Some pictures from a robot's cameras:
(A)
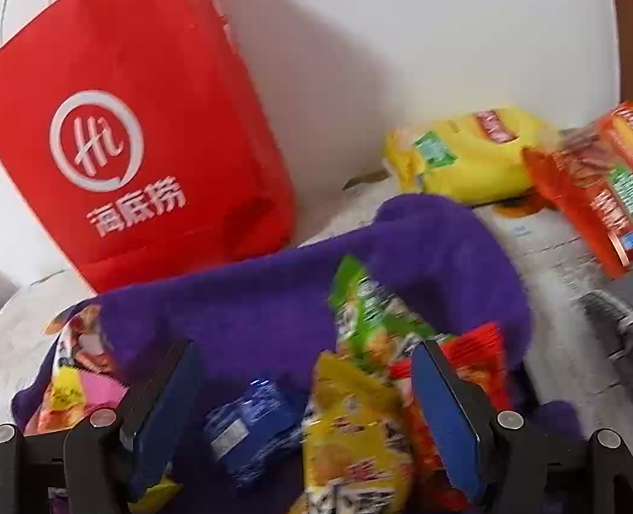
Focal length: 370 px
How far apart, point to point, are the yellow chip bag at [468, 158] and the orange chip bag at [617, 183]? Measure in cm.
Close to 12.3 centimetres.

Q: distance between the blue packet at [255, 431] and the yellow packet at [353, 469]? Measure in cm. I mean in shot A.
That's roughly 7.0 centimetres.

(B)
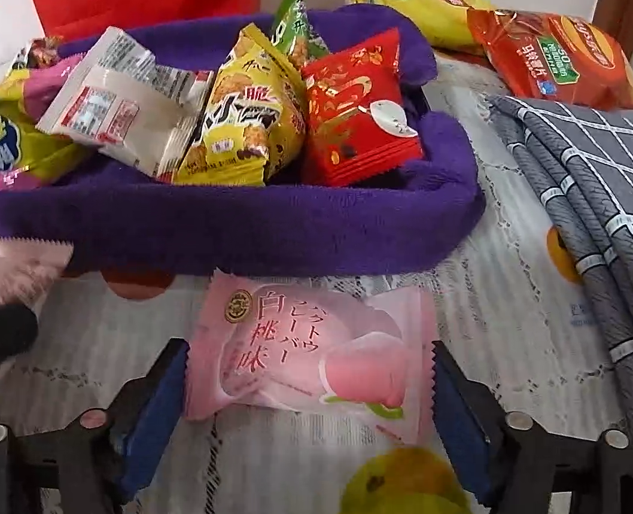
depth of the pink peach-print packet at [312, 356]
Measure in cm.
11.6 centimetres or so.

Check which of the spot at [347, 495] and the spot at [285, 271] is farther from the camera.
The spot at [285, 271] is further away.

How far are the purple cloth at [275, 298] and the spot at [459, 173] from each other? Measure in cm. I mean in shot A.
Roughly 16.8 centimetres in a straight line.

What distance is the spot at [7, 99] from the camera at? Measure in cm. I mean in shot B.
12.2 centimetres or so.

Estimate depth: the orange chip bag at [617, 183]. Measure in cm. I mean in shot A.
Roughly 18.7 centimetres.

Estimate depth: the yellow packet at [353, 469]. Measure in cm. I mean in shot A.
About 11.5 centimetres.

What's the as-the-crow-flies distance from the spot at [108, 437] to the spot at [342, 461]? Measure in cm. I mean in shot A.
The distance is about 8.3 centimetres.

